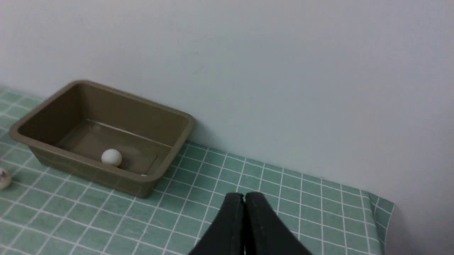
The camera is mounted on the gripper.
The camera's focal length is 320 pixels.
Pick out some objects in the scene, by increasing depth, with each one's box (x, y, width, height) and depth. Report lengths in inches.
- white ball: [0, 168, 12, 22]; 23.8 in
- white ball: [101, 149, 21, 18]; 26.5 in
- brown plastic bin: [10, 81, 184, 117]; 29.7 in

